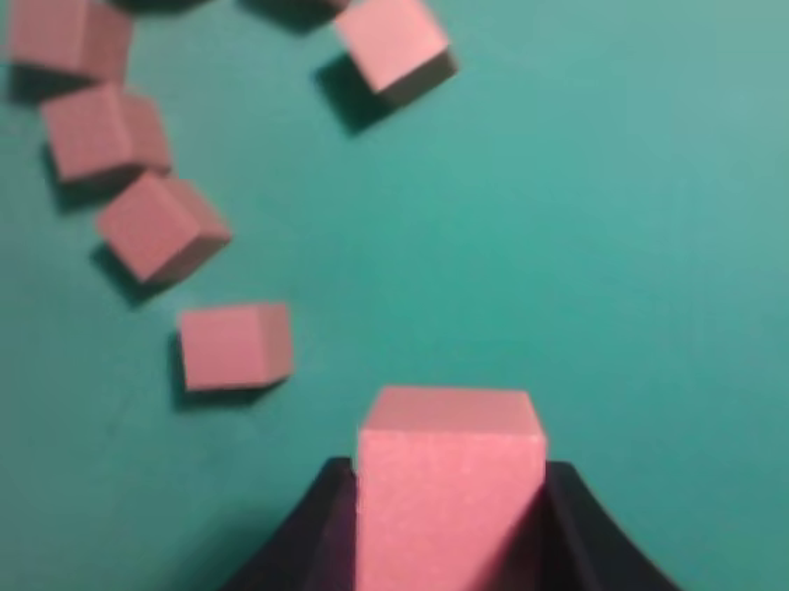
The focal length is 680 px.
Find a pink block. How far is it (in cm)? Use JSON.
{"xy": [452, 460], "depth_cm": 10.7}
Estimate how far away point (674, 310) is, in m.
0.260
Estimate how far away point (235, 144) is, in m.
0.277
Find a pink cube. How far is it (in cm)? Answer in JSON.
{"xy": [160, 227], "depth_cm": 24.9}
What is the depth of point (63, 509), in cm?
29.1
